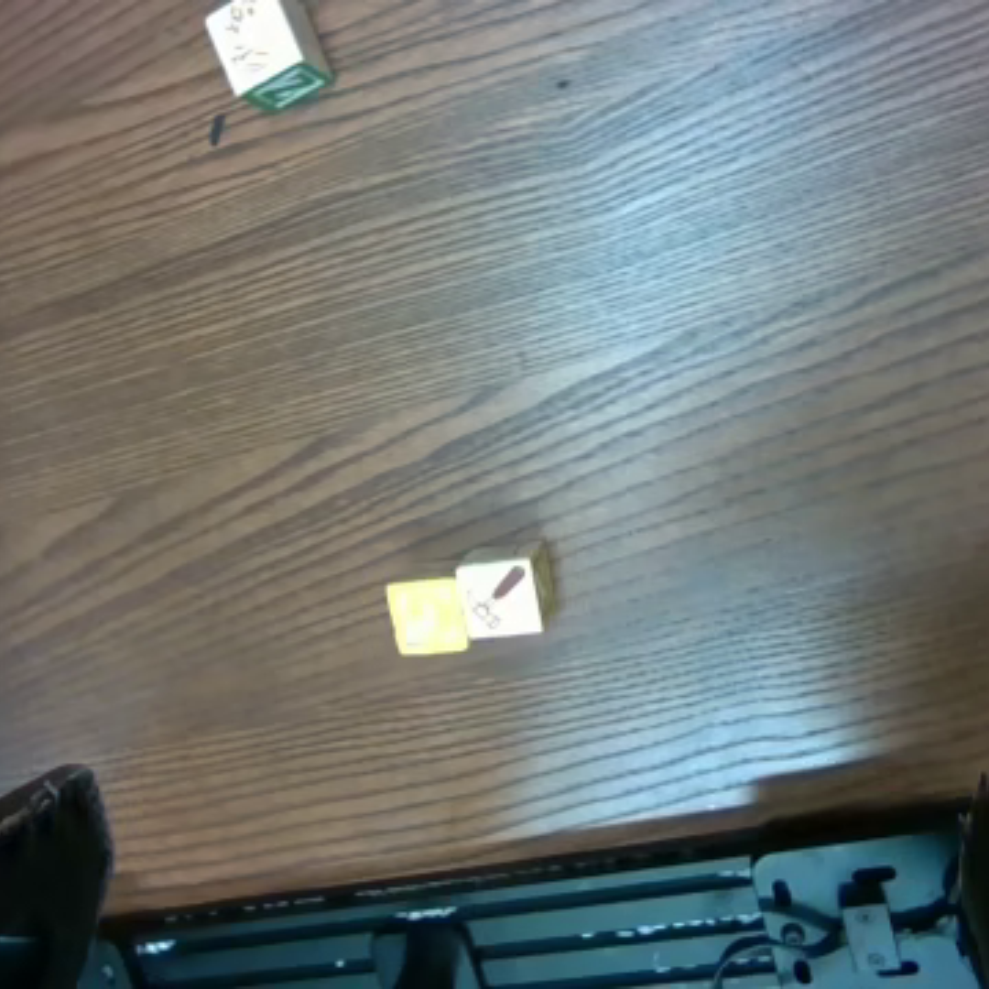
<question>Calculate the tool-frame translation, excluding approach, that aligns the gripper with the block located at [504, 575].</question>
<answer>1.2 centimeters left and 10.1 centimeters down.</answer>
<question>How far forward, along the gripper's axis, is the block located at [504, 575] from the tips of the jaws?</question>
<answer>22.6 centimeters.</answer>
